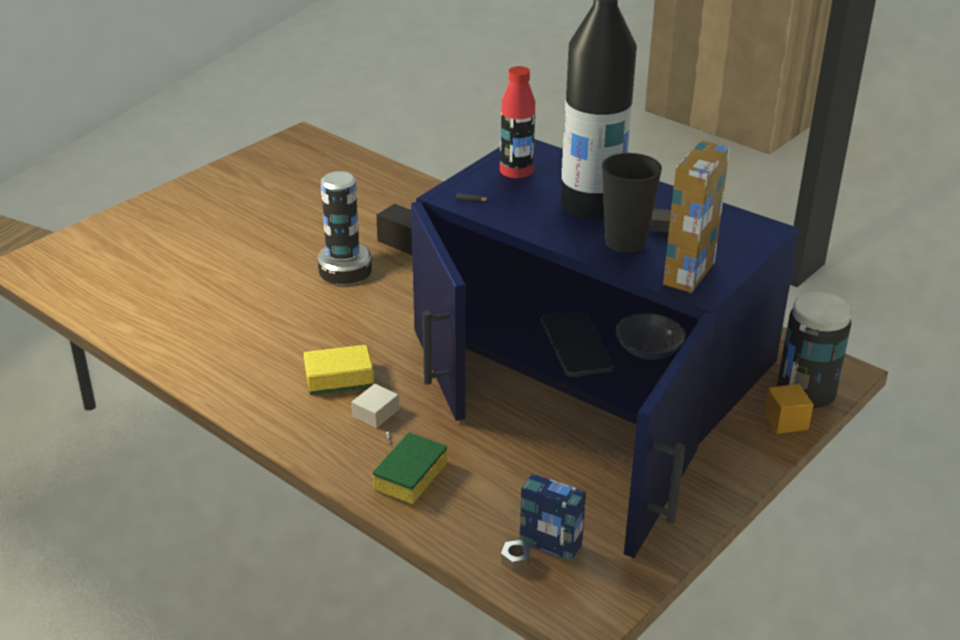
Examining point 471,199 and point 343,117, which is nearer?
point 471,199

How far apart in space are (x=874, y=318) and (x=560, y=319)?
67.04 inches

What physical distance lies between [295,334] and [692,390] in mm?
637

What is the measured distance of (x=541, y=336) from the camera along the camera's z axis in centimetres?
185.2

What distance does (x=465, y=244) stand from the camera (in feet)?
6.20

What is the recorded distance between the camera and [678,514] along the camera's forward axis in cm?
157.4

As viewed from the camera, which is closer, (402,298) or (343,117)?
(402,298)

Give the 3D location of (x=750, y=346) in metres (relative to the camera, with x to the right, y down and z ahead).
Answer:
(0.366, 0.036, 1.713)

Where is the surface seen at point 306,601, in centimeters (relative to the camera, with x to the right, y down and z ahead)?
(-34.1, 55.3, 249.1)

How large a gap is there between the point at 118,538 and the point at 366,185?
957 mm

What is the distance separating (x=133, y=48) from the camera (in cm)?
423.8

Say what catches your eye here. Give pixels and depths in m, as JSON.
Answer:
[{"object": "nut", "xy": [516, 550], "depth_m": 1.512}, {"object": "bottle", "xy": [517, 125], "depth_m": 1.775}]

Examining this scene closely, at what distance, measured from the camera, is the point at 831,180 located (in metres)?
3.32

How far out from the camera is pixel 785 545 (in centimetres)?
262.8

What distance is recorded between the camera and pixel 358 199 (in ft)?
7.28

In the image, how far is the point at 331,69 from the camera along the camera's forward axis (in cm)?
459.0

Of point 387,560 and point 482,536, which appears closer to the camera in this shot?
point 482,536

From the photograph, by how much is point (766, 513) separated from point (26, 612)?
1520 millimetres
